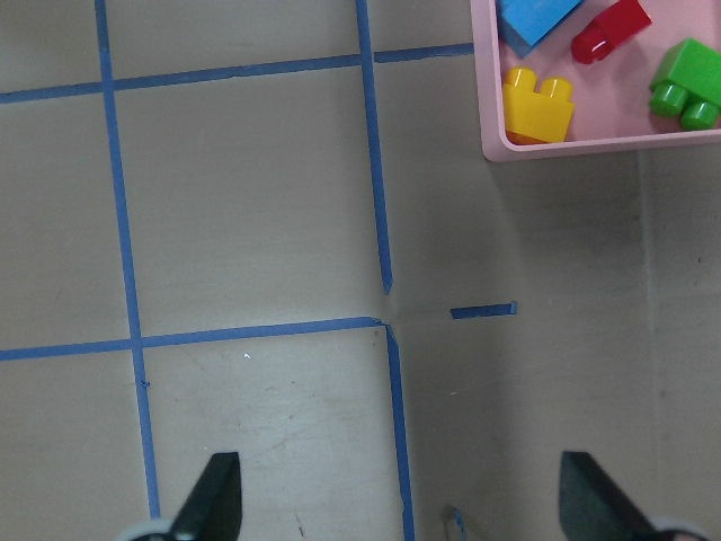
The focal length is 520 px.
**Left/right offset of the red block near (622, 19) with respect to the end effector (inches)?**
Roughly 7.9 in right for the red block near (622, 19).

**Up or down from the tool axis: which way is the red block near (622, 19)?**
In the gripper's frame, the vertical direction toward the red block near (622, 19) is up.

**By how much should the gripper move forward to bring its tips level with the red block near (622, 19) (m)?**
Approx. 0.303 m.

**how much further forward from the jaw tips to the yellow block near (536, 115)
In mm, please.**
Something like 301 mm.

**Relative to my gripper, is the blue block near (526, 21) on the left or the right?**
Right, that's it.

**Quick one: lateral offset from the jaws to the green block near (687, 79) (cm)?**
Looks like 25.7 cm right.

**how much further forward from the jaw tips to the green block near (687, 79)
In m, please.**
0.300 m.

